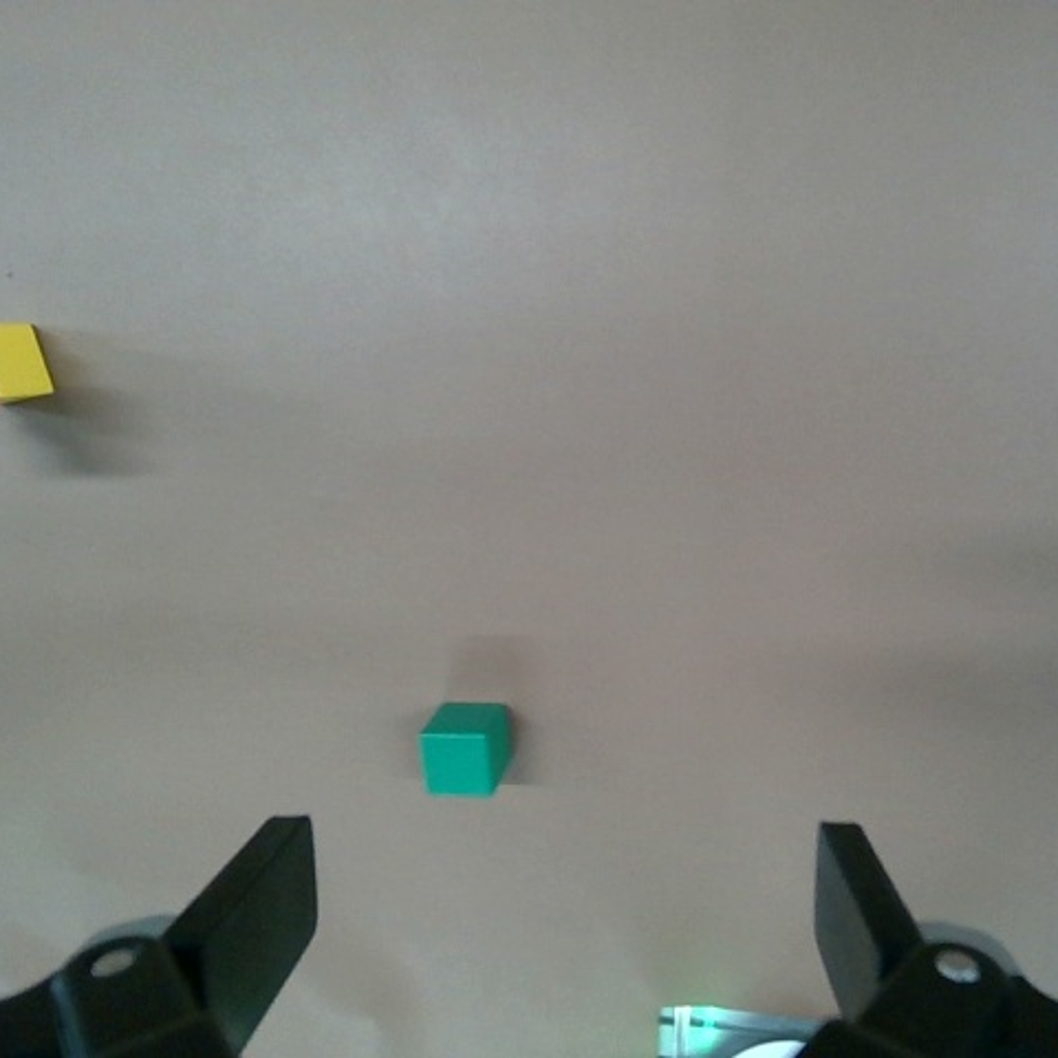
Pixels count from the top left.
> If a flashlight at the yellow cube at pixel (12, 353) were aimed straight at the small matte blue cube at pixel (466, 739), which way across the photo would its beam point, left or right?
right
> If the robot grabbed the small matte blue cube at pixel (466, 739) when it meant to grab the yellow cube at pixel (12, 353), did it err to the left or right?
right
